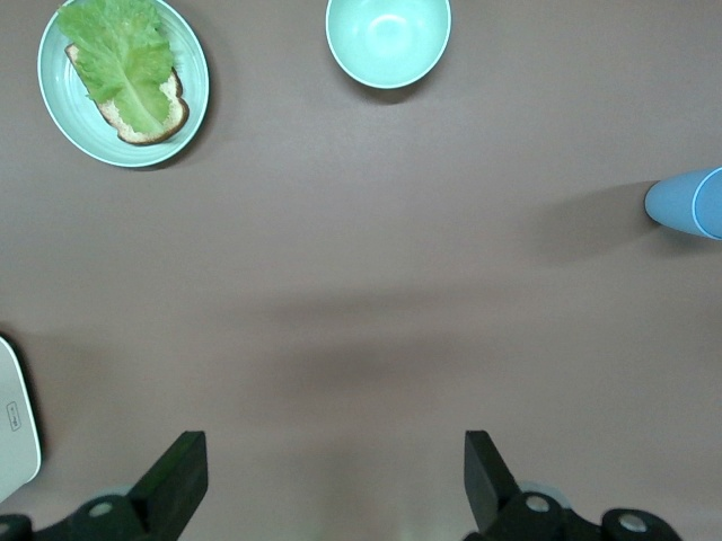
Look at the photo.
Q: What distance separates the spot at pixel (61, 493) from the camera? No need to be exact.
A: That's 25 in.
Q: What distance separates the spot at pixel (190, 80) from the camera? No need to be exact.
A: That's 21 in.
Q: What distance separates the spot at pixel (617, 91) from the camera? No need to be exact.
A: That's 21 in.
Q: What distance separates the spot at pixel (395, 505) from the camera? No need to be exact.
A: That's 25 in.
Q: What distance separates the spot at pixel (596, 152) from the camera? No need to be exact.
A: That's 21 in.
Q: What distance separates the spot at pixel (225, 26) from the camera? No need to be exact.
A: That's 20 in.
